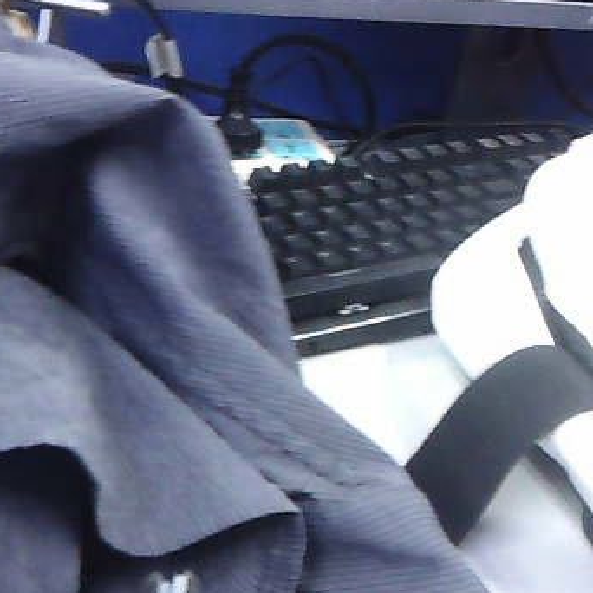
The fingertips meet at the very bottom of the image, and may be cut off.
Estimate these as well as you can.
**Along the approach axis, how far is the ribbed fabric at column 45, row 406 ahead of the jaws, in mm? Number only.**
71

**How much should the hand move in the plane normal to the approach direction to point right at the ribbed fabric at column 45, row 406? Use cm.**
left 3.5 and down 3.0

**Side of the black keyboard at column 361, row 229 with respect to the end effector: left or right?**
right

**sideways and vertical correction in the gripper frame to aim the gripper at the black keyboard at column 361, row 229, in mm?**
right 67 and down 103

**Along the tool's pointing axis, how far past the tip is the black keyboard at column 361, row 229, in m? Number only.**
0.311

